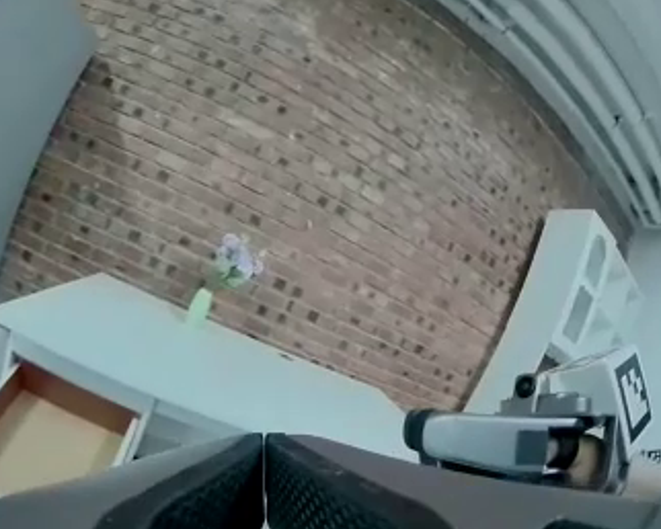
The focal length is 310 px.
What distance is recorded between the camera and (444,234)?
149.0 cm

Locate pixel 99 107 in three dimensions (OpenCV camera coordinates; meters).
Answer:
(-0.850, -0.631, 0.912)

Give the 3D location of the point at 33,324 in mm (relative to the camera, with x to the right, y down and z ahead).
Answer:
(-570, 114, 423)

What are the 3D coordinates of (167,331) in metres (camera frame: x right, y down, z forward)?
(-0.475, 0.197, 0.810)

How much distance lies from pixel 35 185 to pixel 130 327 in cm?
77.6

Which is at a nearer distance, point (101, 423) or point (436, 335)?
point (101, 423)

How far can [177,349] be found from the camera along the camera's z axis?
0.727 m

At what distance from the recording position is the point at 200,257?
1.106m

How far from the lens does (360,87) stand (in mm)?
1282

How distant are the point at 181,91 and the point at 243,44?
1.073 ft

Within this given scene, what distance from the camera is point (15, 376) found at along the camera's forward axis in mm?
434

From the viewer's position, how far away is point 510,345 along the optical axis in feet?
5.028

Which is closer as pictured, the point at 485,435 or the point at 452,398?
the point at 485,435

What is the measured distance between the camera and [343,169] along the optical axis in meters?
1.284

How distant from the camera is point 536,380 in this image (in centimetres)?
22.9

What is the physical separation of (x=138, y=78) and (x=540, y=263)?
2.096 m

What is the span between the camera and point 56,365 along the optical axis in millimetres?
458

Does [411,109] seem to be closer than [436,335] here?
Yes

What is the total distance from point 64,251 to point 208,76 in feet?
2.926

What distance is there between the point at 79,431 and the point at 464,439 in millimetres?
807

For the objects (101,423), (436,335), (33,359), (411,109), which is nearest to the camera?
(33,359)

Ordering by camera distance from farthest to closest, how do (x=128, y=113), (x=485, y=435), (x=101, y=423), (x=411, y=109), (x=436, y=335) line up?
(x=436, y=335)
(x=411, y=109)
(x=128, y=113)
(x=101, y=423)
(x=485, y=435)

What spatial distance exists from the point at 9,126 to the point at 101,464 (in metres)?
0.997
